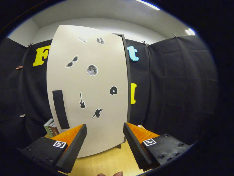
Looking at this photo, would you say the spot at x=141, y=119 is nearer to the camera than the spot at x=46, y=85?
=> no
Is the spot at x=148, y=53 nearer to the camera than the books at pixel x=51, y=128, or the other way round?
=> the books at pixel x=51, y=128
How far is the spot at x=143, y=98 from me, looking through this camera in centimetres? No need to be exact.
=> 119cm
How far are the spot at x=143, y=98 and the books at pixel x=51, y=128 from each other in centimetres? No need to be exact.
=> 121cm
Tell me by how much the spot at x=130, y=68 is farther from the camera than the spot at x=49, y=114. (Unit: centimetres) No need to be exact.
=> 50cm
